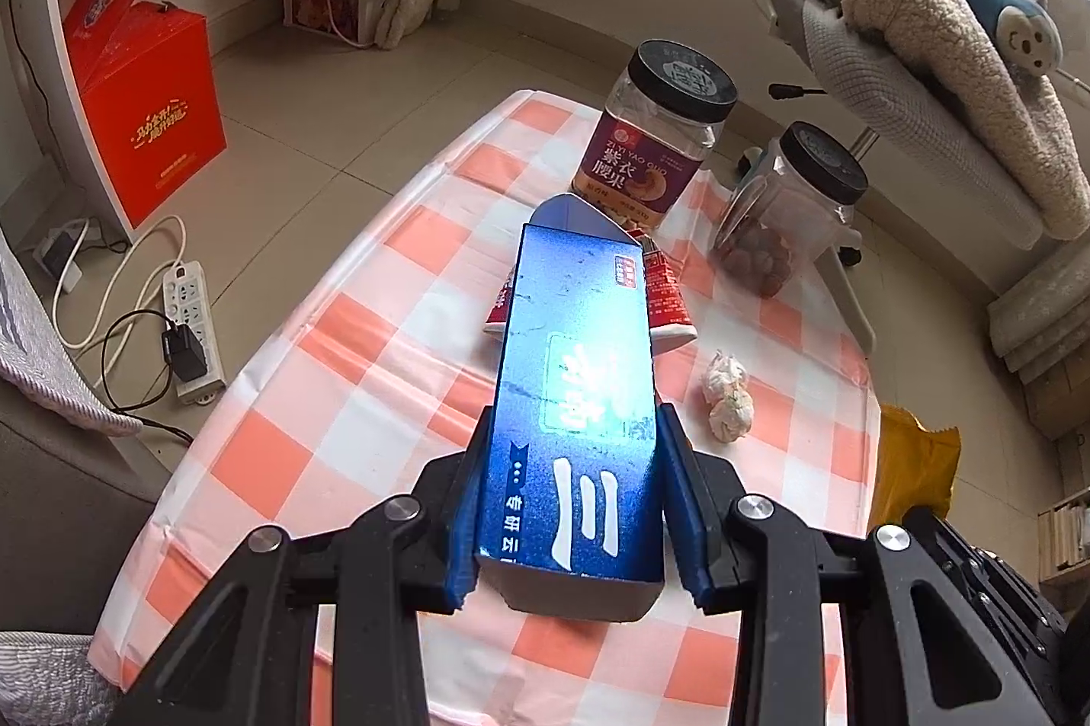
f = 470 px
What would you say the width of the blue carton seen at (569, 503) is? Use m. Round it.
0.04 m
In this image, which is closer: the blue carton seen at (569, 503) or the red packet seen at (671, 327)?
The blue carton
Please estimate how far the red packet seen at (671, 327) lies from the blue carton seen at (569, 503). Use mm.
245 mm
